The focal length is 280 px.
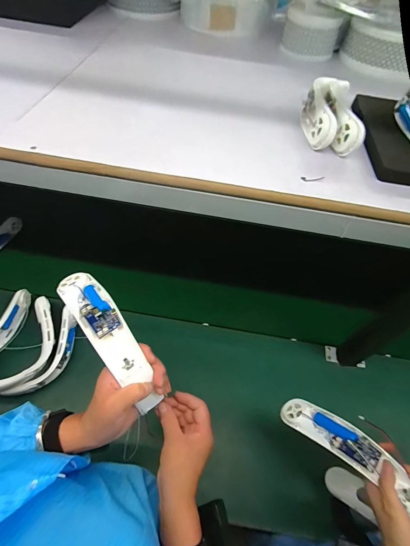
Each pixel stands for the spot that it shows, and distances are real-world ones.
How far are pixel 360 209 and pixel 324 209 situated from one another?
45 millimetres

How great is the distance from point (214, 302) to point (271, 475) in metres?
0.41

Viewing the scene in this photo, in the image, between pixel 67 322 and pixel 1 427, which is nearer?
pixel 1 427

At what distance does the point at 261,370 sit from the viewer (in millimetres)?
681

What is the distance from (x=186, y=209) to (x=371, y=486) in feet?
1.50

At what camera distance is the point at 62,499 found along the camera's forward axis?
0.27 meters

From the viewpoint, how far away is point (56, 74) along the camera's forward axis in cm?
52.6

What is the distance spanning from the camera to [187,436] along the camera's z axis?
38.0 cm

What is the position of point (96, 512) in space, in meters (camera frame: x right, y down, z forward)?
(-0.104, 0.229, 0.268)

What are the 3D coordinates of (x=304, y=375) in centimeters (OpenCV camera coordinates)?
(24.3, 25.0, 68.5)

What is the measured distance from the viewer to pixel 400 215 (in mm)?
373

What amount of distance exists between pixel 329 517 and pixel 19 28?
1268mm

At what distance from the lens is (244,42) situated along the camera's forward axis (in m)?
0.70

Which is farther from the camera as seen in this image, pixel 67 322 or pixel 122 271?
pixel 122 271

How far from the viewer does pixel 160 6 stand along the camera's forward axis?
2.431ft

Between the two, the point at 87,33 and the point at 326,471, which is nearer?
the point at 326,471

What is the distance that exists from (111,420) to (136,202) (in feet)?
0.96

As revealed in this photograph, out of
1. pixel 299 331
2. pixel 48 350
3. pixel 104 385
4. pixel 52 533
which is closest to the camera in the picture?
pixel 52 533

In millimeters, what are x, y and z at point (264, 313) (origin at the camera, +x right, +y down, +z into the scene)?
(166, 113, 786)

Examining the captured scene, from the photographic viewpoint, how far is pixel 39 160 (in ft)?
1.29

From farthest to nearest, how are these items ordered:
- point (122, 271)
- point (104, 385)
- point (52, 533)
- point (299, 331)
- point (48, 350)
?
point (122, 271) → point (299, 331) → point (48, 350) → point (104, 385) → point (52, 533)

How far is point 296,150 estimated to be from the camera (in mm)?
463

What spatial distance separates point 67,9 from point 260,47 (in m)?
0.48
